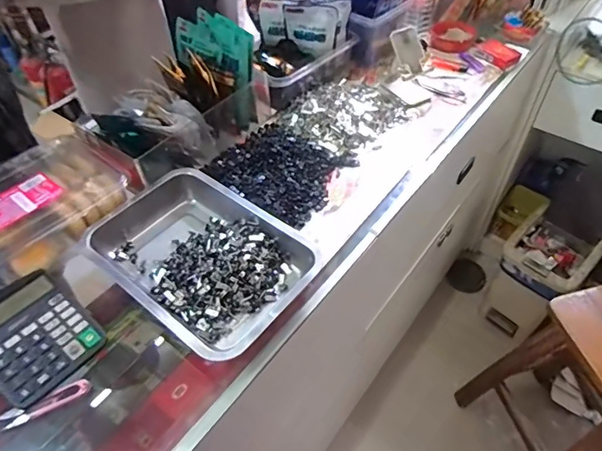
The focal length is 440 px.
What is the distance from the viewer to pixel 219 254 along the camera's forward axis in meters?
0.62

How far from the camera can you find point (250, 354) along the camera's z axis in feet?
1.96

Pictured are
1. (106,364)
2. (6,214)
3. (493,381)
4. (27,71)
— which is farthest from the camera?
(27,71)

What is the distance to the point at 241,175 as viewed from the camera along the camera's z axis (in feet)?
2.46

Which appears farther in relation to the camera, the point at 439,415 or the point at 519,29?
the point at 439,415

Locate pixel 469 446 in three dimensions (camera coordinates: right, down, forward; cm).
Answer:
(51.0, 66.6, 130.6)

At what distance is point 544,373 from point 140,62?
1.42m

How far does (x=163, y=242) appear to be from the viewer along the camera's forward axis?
0.68 metres

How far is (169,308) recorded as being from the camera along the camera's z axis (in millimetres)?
600

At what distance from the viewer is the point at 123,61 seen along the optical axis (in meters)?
0.95

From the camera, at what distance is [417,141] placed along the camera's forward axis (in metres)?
0.82

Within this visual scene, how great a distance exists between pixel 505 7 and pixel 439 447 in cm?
126.4

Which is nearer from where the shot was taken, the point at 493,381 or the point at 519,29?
the point at 519,29

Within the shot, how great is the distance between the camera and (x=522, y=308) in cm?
145.1

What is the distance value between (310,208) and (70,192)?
1.163ft

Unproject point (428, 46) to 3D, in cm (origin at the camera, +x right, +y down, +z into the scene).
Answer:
(30.4, -42.5, 103.2)

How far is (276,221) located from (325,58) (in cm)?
40.2

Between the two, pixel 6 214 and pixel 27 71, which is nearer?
pixel 6 214

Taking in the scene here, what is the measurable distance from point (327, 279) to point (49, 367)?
366 millimetres

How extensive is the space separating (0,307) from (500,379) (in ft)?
3.65

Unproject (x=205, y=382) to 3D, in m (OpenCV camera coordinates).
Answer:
(-0.122, 0.203, 0.573)

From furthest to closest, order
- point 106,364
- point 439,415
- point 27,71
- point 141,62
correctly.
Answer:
point 27,71 → point 439,415 → point 141,62 → point 106,364

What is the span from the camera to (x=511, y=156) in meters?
1.36
